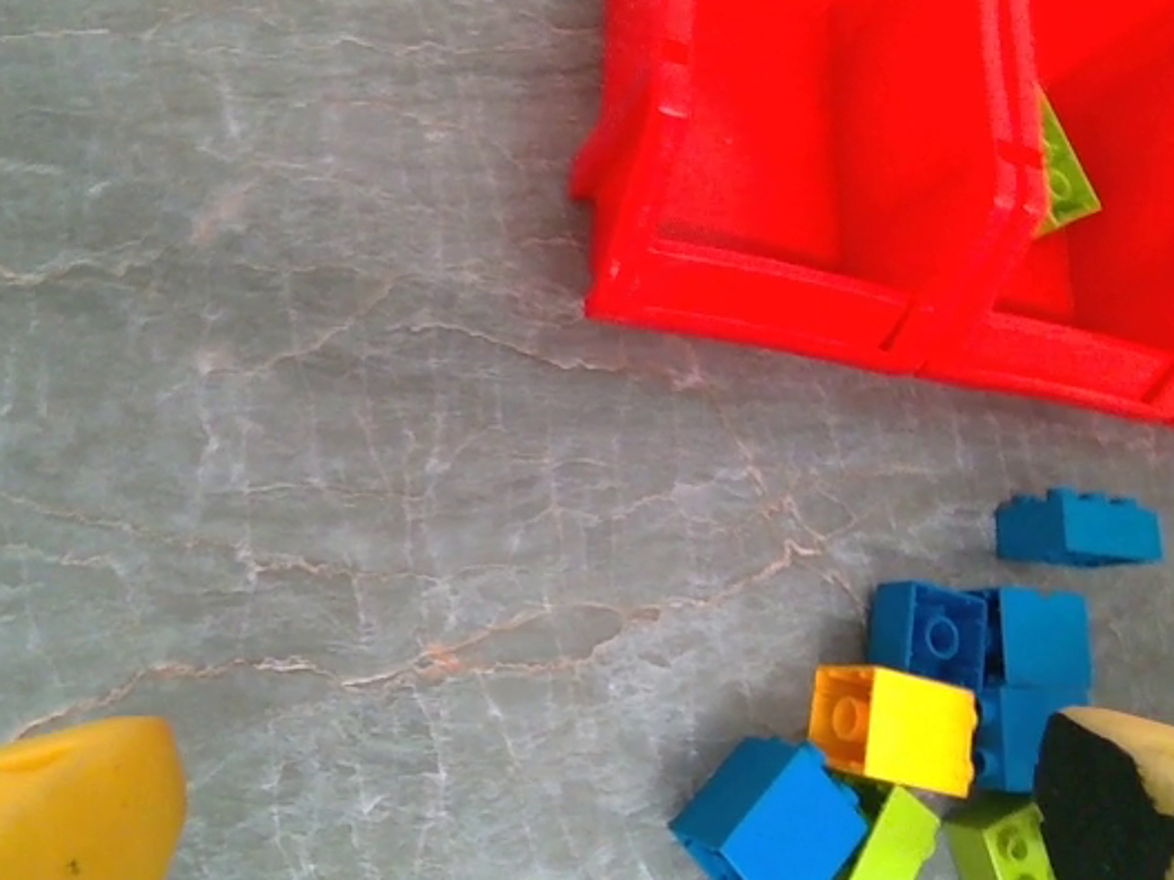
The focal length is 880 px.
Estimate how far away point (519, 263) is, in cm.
28.7
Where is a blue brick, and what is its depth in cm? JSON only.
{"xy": [781, 827], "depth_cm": 24.1}
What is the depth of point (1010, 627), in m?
0.29
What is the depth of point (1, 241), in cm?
23.2
